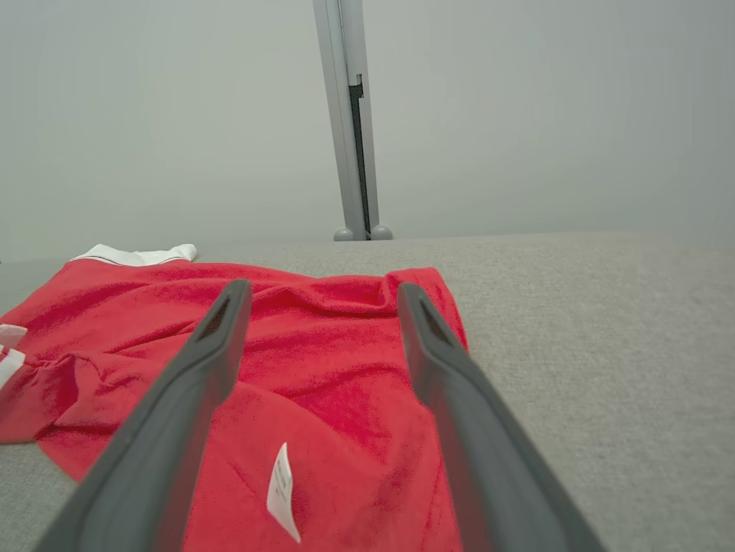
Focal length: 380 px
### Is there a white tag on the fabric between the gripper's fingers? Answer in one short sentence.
Yes, a white tag is on the fabric between the fingers.

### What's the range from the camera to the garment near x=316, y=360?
That's 0.211 metres.

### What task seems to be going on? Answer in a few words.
Handling or folding a garment

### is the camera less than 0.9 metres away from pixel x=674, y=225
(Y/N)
Y

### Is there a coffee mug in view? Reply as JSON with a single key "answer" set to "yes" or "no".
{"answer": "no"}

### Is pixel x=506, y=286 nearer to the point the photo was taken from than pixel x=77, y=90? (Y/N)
Y

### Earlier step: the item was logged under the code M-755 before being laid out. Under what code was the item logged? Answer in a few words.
M-755

